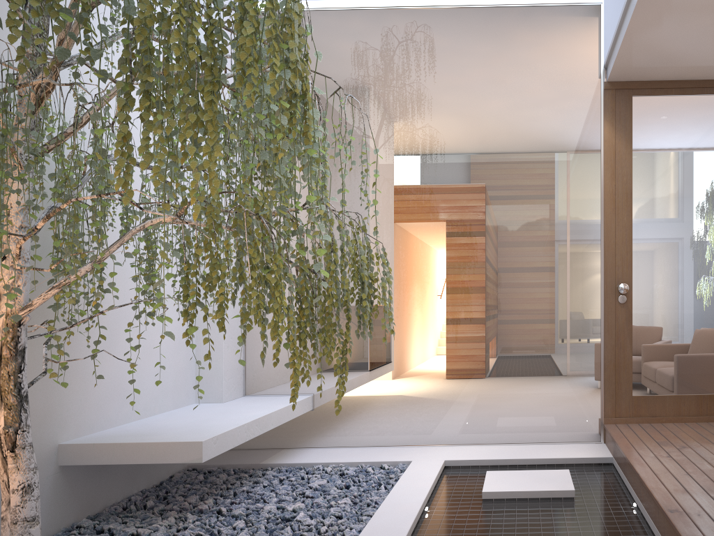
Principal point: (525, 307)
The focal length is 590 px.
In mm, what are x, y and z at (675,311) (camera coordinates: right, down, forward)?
(1106, 28, 4229)

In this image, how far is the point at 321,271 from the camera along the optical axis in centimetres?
170

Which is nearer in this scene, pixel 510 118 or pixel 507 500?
pixel 507 500

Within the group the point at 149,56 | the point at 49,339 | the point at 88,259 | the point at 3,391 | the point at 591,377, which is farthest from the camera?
the point at 591,377

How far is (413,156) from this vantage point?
4.23 metres

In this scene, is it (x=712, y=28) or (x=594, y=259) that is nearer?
(x=712, y=28)

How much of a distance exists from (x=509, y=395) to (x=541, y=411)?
0.85 feet

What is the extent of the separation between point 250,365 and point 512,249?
6.72 feet

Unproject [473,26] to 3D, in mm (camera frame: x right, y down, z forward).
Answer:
(-387, -2023, 4228)

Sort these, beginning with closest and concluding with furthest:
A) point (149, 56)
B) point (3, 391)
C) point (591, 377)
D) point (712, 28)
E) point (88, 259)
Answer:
point (149, 56) → point (3, 391) → point (88, 259) → point (712, 28) → point (591, 377)

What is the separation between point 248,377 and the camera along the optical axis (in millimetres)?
4227

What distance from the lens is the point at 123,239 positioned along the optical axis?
2.03m

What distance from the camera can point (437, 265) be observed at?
4226 millimetres

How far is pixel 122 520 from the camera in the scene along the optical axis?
2903mm

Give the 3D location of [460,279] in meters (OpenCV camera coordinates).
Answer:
(-0.45, -0.20, 4.23)

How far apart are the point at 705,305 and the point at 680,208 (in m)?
0.72

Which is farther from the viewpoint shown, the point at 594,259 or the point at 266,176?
the point at 594,259

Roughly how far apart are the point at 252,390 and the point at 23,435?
2.34m

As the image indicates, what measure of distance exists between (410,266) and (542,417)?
4.79 feet

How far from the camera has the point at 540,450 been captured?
404cm

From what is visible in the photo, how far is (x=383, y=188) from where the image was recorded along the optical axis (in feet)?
13.9

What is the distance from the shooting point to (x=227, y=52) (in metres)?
1.43

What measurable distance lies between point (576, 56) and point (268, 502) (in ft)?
11.5
